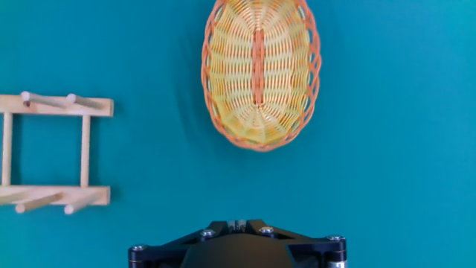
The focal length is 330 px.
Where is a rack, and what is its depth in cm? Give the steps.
Position in the image: (85, 196)
Edge pixels: (55, 204), (56, 96)
Size in pixels = sqrt((56 - 55)^2 + (204 - 96)^2) = 108 px
Physical size ≈ 12.7 cm
Depth = focal length * physical size / size in pixels = 330 * 12.7 / 108 = 38.8 cm
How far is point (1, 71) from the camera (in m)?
0.432
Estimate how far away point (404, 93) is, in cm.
47.6
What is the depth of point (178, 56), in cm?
45.1
